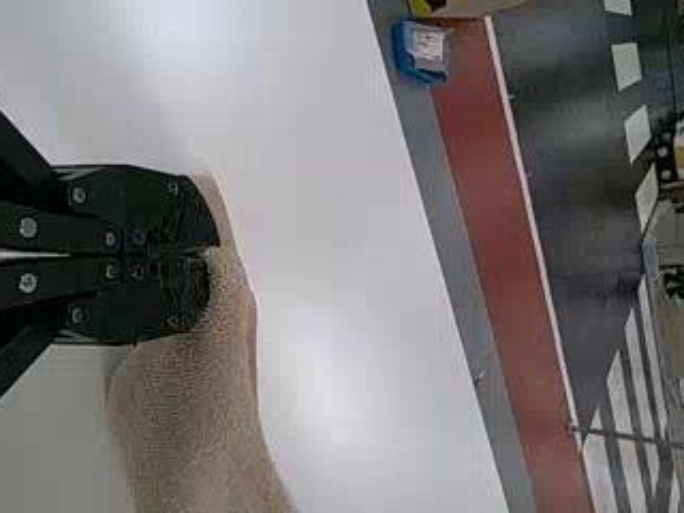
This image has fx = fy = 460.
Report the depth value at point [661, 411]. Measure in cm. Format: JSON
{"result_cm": 565}
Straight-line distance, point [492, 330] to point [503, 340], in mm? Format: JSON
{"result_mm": 152}
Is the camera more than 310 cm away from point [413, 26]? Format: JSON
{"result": false}
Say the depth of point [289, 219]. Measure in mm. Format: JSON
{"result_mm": 415}
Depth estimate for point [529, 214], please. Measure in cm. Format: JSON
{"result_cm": 294}
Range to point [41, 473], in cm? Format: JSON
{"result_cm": 27}
